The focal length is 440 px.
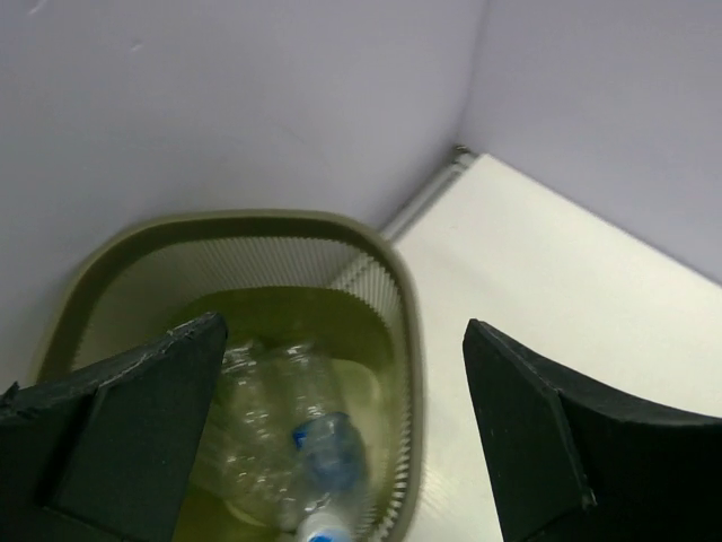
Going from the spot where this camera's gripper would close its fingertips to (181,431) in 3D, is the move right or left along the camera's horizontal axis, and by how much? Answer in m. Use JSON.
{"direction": "left", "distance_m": 0.041}

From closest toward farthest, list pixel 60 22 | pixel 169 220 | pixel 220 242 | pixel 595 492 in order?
pixel 595 492 < pixel 60 22 < pixel 169 220 < pixel 220 242

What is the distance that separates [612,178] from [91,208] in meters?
0.60

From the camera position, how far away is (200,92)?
0.31 meters

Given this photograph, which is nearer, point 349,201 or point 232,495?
point 232,495

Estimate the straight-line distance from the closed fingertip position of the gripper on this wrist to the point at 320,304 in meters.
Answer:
0.30

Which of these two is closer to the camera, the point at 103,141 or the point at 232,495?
the point at 103,141

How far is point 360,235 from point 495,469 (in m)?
0.23

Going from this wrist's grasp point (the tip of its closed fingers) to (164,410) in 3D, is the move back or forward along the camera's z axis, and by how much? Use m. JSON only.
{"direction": "back", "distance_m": 0.043}

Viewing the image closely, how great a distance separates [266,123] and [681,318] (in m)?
0.57

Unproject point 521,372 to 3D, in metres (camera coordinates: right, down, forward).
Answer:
(0.035, 0.021, 0.096)

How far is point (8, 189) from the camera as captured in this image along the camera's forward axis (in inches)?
9.91

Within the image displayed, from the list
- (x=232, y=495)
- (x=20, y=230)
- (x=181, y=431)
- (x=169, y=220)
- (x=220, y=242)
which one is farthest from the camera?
(x=232, y=495)

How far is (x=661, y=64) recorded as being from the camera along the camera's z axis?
0.45 metres

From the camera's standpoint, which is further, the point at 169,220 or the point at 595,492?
the point at 169,220

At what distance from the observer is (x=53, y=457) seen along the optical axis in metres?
0.07

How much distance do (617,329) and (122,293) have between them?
0.57 metres

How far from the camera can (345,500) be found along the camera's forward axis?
448mm

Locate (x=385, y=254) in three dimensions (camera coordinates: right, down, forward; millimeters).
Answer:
(17, -14, 311)

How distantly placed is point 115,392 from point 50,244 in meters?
0.26

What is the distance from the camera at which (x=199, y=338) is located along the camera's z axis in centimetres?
12.9

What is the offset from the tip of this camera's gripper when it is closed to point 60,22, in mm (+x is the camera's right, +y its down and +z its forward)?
(-147, -145, 74)

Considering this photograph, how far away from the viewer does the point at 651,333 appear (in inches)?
22.37

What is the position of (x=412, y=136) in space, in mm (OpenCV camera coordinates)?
(71, -192, 611)

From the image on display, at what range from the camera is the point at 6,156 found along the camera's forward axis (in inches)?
9.47

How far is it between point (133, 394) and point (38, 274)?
268 millimetres

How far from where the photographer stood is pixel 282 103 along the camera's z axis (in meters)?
0.38
